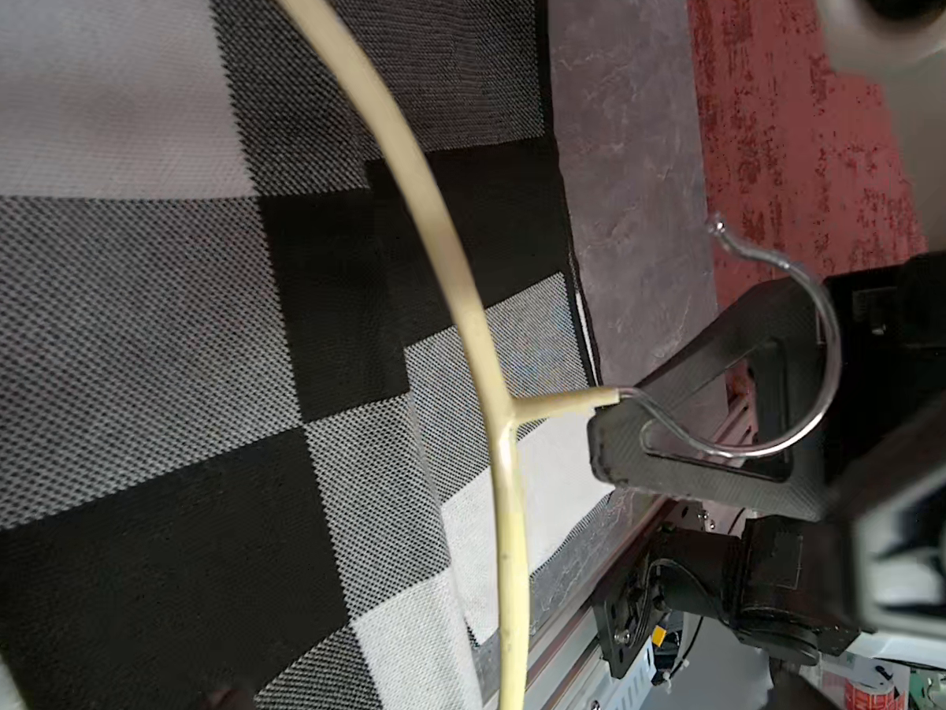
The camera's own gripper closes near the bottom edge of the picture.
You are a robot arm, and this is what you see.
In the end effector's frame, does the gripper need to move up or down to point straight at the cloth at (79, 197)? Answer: Up.
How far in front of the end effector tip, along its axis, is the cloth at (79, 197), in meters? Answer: ~0.098 m.
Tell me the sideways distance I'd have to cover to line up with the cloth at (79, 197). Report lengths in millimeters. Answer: Left 122 mm.
